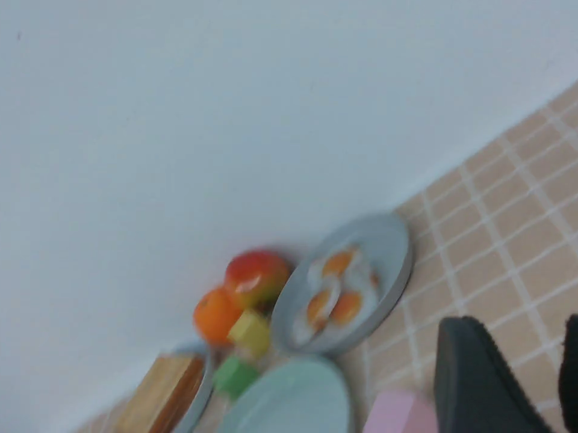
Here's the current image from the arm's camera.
Tell me how far into the scene point (316, 283) sits, measured from the camera.
1) 0.60 m
2) 1.26 m
Answer:
1) 0.60 m
If I'm looking through this camera, how far away is point (477, 144)?
1) 0.34 m
2) 0.20 m
3) 0.57 m
4) 0.12 m
Answer:
3) 0.57 m
I need to know which of point (70, 325) and point (165, 149) is farther from the camera.
1) point (165, 149)
2) point (70, 325)
Answer:
2) point (70, 325)
Distance of point (197, 301) from the lens?
1) 3.50 m
2) 0.72 m
3) 1.22 m
4) 2.07 m
Answer:
2) 0.72 m
Of point (149, 355) and point (543, 145), which is a longer way from the camera?
1) point (149, 355)
2) point (543, 145)
Answer:
1) point (149, 355)
How far off is point (197, 301) from point (477, 144)?
1) 0.26 m
2) 0.95 m
3) 0.62 m
4) 0.40 m
Answer:
4) 0.40 m
